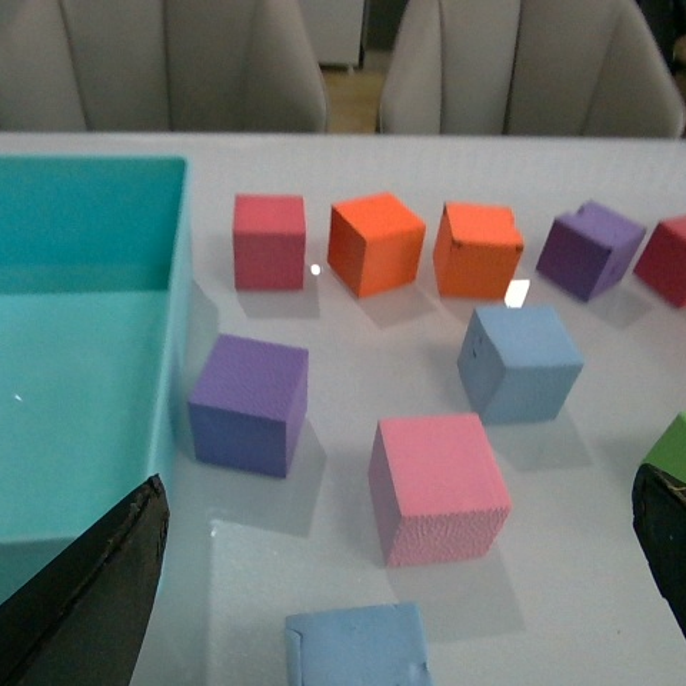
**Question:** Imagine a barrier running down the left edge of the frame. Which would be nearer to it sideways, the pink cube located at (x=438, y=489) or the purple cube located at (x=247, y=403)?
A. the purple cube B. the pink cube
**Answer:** A. the purple cube

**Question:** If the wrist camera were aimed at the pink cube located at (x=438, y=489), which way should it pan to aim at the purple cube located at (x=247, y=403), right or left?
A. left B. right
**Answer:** A. left

